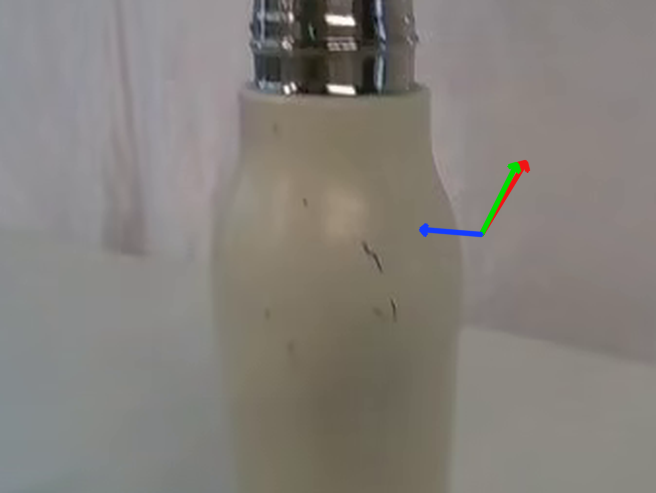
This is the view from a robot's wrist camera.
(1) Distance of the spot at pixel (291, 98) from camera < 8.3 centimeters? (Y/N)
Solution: N
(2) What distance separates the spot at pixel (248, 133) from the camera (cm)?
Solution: 19.1
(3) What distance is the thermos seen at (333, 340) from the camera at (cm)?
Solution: 18.5
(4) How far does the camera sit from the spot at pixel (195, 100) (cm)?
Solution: 70.3
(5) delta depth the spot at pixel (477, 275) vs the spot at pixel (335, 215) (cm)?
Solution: 41.3
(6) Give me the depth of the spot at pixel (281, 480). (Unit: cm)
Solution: 20.3
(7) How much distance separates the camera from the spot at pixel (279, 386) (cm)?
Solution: 19.2
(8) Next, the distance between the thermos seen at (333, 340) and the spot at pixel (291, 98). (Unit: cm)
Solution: 5.7
